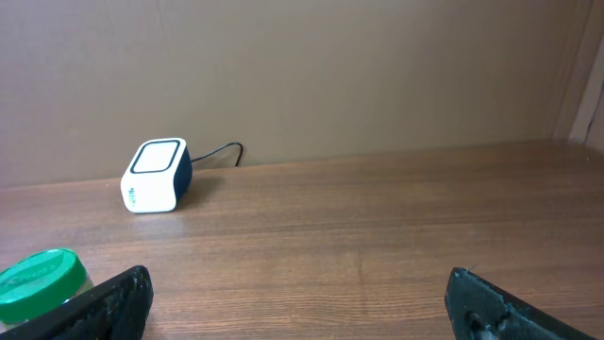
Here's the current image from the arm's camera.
Q: Still short of the jar located at (47, 279) after the jaws advance 0.2 metres straight ahead? Answer yes or no.
A: No
Q: How far sideways must you move the gripper to be aligned with the jar located at (47, 279) (m)? Round it. Answer in a sentence.
A: The lateral offset of the jar located at (47, 279) from the gripper fingertips is 0.21 metres left.
